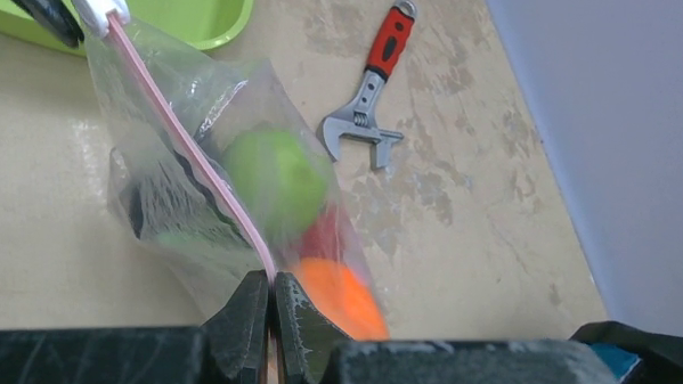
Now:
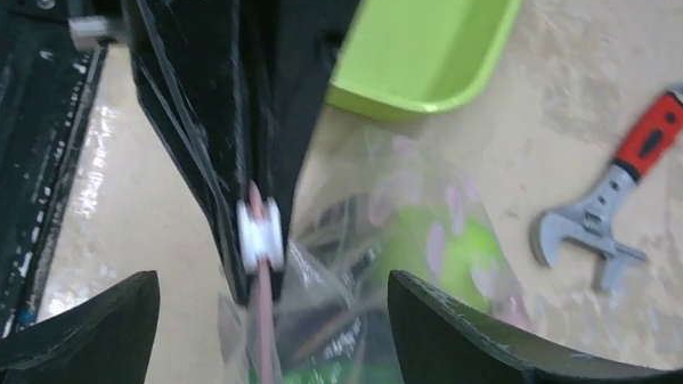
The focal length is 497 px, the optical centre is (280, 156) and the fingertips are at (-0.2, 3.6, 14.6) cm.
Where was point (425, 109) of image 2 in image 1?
[214, 44]
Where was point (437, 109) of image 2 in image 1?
[222, 42]
